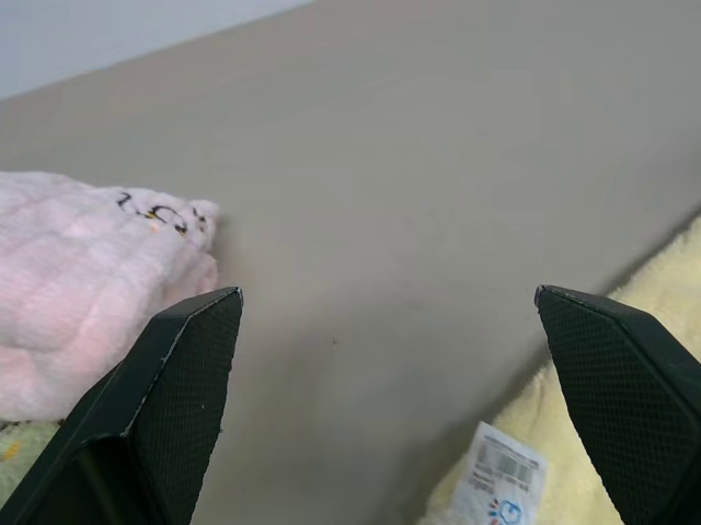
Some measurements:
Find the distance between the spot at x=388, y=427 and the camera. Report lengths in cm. 17.1
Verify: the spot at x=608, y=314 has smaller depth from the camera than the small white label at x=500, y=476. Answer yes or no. yes
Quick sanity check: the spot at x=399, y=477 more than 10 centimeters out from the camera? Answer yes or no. yes
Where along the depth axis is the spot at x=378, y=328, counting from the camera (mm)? 205
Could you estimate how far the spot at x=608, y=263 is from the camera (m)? 0.206
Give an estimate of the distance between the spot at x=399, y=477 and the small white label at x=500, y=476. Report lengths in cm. 3.8
